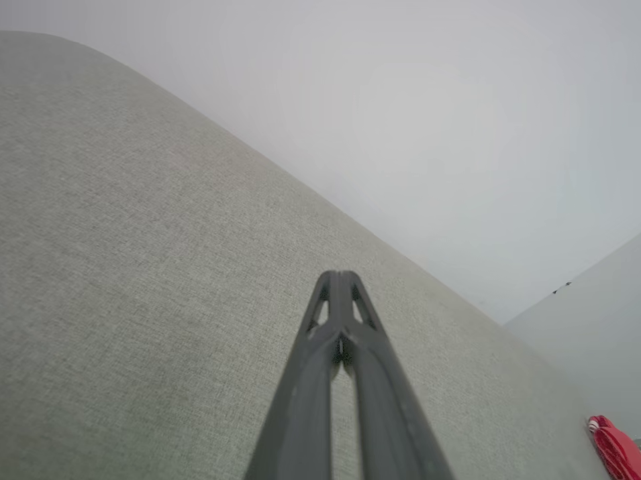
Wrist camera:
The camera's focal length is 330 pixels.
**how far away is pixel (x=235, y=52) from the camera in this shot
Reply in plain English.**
The camera is separated from pixel (x=235, y=52) by 49.1 cm.

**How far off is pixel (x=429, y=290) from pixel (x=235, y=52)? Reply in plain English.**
The real-world distance between pixel (x=235, y=52) and pixel (x=429, y=290) is approximately 44.5 cm.

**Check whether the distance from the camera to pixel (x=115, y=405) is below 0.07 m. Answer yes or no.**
no

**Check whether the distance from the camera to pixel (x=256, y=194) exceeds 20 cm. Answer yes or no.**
yes

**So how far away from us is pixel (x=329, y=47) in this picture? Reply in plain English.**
From the lens, pixel (x=329, y=47) is about 47.7 cm away.

